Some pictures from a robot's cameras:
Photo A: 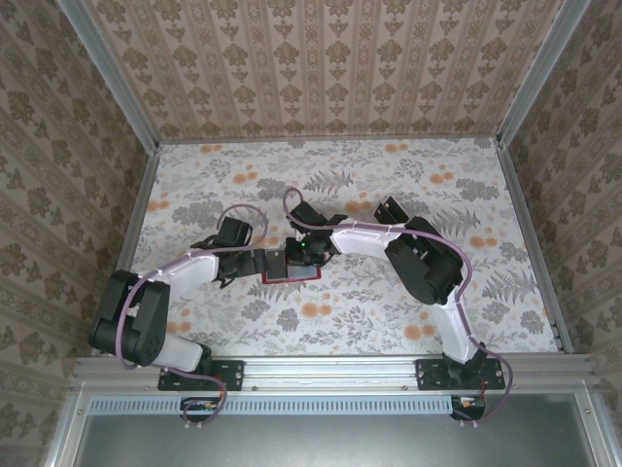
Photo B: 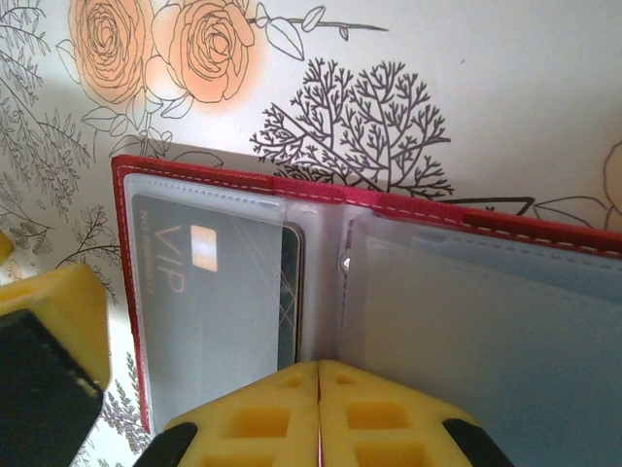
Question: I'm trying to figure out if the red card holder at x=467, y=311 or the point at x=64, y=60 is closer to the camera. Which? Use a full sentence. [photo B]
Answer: The nearer to the camera, of the red card holder at x=467, y=311 and the point at x=64, y=60, is the red card holder at x=467, y=311.

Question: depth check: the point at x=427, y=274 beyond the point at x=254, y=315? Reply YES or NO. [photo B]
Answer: NO

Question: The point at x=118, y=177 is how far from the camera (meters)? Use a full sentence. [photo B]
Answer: The distance between the lens and the point at x=118, y=177 is 0.120 m.

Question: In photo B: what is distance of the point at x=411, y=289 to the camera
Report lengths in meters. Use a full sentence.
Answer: The camera depth at the point at x=411, y=289 is 0.078 m.

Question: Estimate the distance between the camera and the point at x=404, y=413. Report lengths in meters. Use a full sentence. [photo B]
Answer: The camera sees the point at x=404, y=413 at a depth of 0.068 m.

